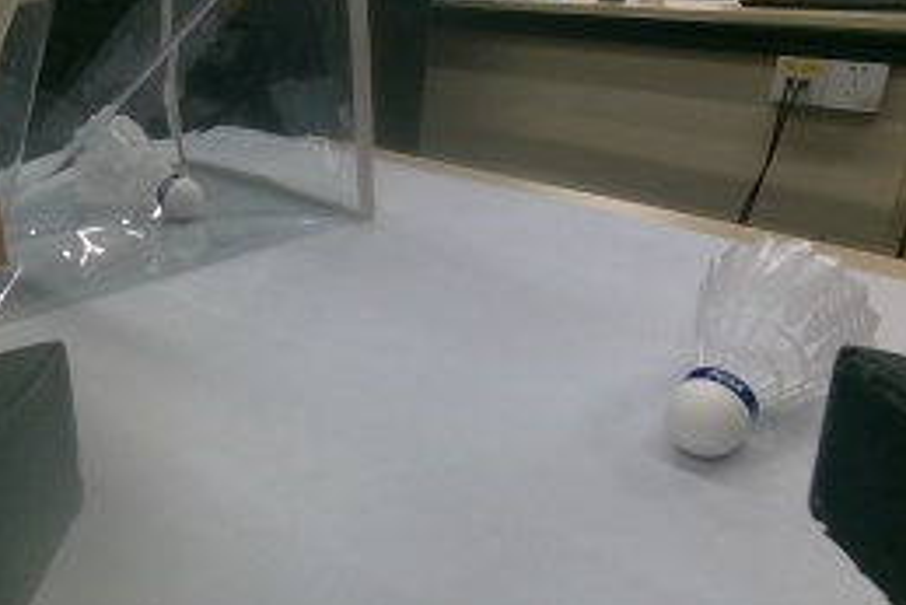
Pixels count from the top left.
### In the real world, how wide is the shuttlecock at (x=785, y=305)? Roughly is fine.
2in

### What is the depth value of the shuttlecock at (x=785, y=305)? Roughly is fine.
10in

